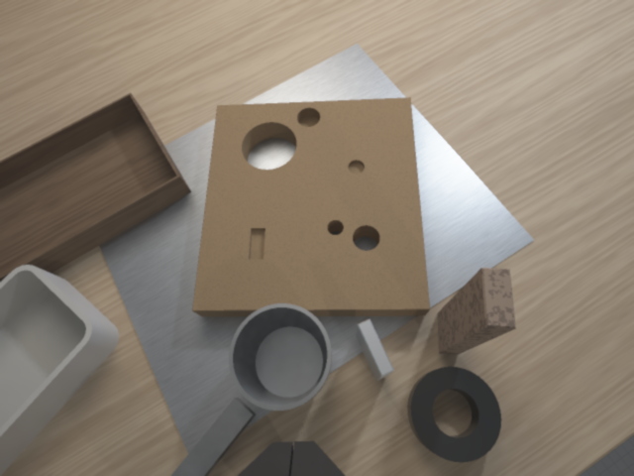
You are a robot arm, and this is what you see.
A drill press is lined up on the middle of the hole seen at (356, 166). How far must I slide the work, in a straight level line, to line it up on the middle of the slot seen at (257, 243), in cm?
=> 10.9 centimetres.
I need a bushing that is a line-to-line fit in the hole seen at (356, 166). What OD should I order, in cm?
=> 1.4 centimetres.
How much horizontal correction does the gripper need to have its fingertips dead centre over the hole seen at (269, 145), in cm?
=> 23.9 centimetres.
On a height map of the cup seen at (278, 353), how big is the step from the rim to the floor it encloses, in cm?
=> 4.6 centimetres.
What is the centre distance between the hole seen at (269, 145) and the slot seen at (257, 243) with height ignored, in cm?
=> 9.6 centimetres.
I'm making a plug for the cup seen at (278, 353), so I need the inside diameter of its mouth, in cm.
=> 6.5 centimetres.
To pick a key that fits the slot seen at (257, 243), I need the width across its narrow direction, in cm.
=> 1.2 centimetres.
